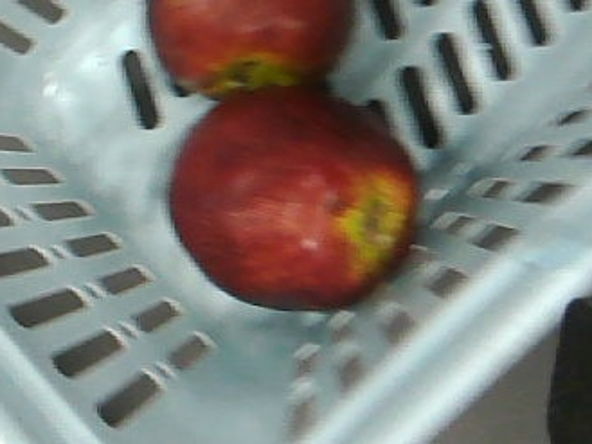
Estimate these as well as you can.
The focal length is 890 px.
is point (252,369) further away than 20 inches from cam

no

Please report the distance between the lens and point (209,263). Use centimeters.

27.2 centimeters

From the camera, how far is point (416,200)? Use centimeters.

27.5 centimeters

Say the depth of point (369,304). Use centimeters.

27.5 centimeters

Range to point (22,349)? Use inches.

8.4 inches

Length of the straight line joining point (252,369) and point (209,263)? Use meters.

0.040 meters

